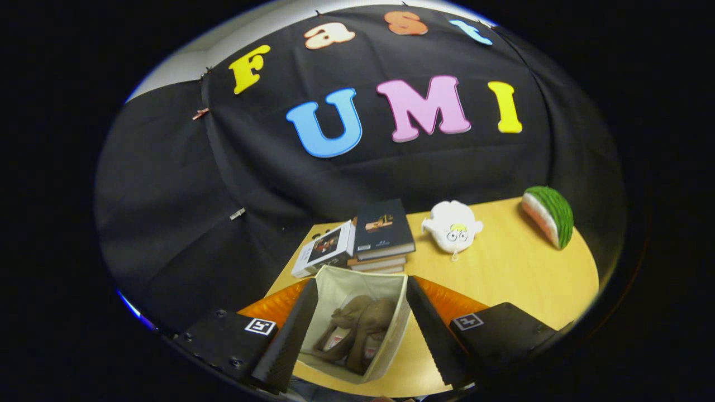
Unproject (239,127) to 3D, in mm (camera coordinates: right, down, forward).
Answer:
(-623, -470, 687)

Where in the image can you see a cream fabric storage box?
[385,324]

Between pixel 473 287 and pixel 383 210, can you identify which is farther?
pixel 383 210

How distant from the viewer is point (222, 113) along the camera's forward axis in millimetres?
638

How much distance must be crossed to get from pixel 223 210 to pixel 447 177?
1153 mm

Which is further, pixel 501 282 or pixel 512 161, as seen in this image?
pixel 512 161

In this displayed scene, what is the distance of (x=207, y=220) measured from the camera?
683 millimetres

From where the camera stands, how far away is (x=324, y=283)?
1.221 feet

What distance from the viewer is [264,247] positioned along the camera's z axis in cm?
96.2

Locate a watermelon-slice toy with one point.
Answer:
(550, 215)

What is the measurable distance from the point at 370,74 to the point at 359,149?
38.9 cm

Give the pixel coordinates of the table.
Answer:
(514, 268)

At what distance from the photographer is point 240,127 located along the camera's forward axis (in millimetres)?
689

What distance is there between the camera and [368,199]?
2.861 feet

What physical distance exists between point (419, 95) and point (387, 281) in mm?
747

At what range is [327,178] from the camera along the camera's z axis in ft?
2.745

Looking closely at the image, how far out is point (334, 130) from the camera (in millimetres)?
709

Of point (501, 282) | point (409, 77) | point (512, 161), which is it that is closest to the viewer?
point (501, 282)

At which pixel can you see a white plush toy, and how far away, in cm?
(453, 226), 48.1 cm

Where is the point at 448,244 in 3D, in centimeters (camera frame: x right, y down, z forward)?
(24.9, 12.1, 47.7)

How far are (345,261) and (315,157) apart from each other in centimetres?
54.8
